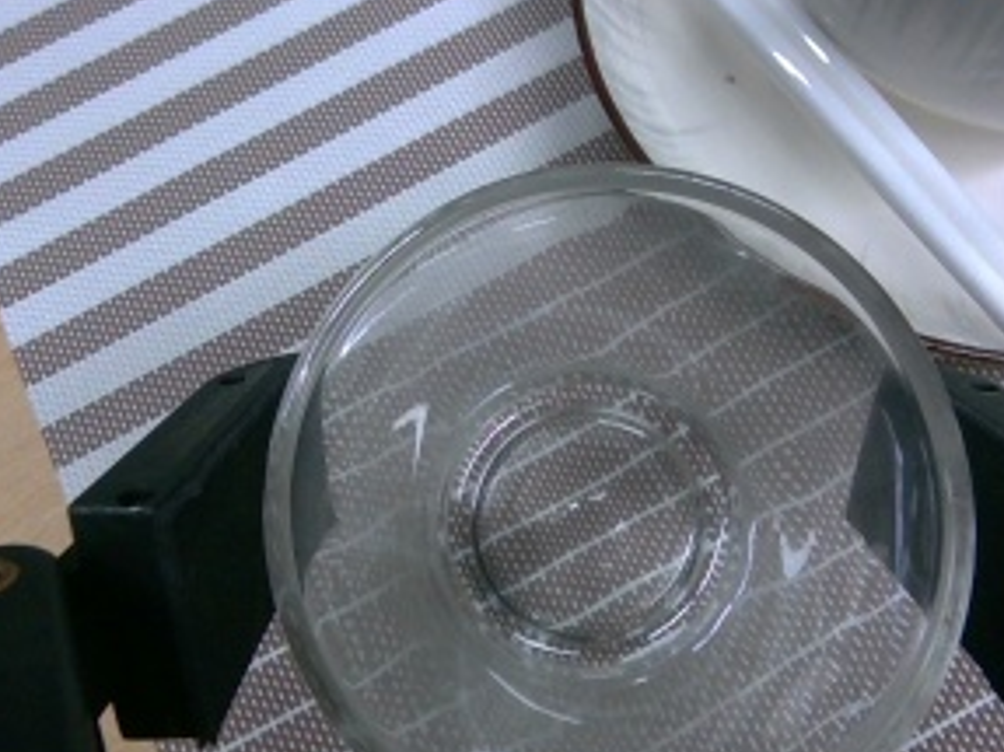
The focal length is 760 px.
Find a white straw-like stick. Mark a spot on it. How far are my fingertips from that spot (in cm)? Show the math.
Where the fingertips would meet: pixel (589, 428), depth: about 11.4 cm
White straw-like stick: pixel (816, 75), depth: about 14.2 cm
Forward = object depth - fingertip depth = 14.2 - 11.4 = 2.8 cm
Right of the fingertips: about 4.5 cm
Down from the fingertips: about -6.4 cm
Distance = sqrt(forward^2 + right^2 + down^2) = sqrt(2.8^2 + 4.5^2 + (-6.4)^2) = 8.3 cm
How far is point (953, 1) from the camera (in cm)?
11.9
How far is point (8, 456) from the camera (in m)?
0.179
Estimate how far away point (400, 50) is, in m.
0.194
